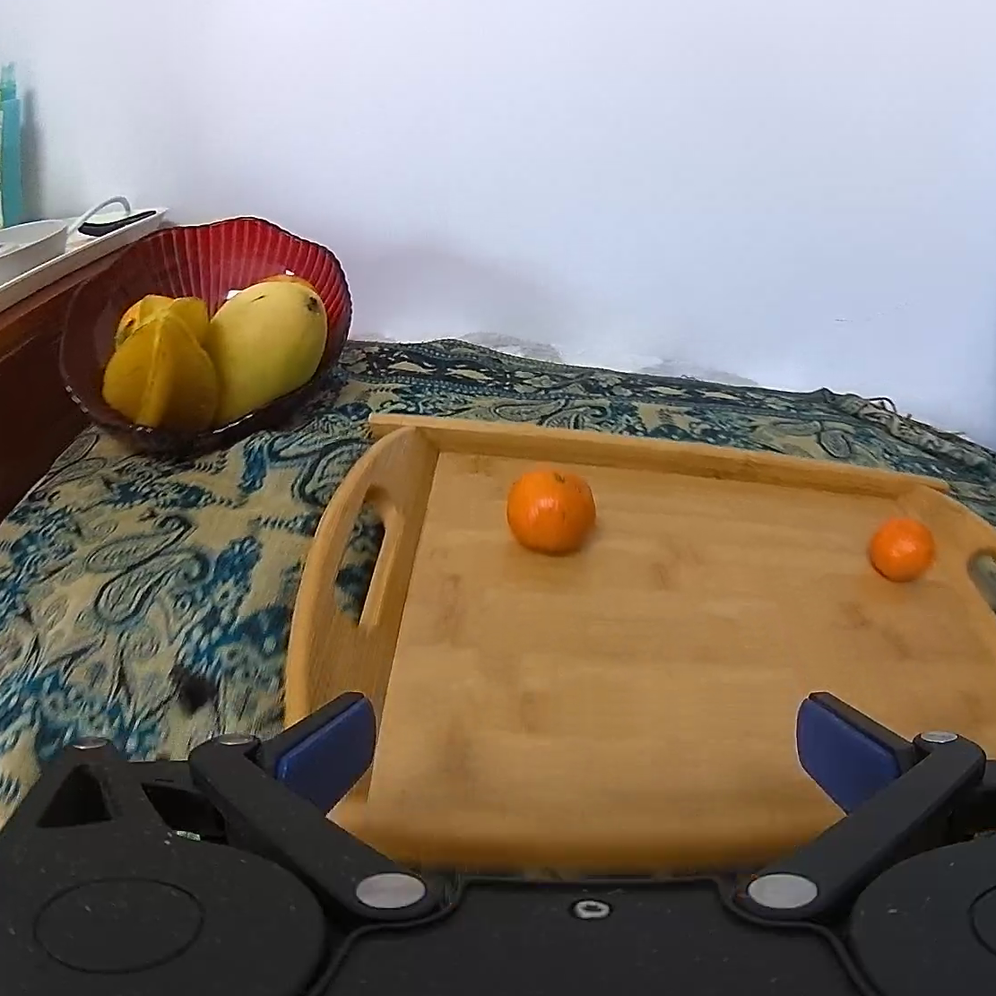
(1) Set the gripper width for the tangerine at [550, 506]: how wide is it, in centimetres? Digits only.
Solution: 4.1
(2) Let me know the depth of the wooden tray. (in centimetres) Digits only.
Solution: 24.8
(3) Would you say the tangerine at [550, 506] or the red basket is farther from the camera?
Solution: red basket
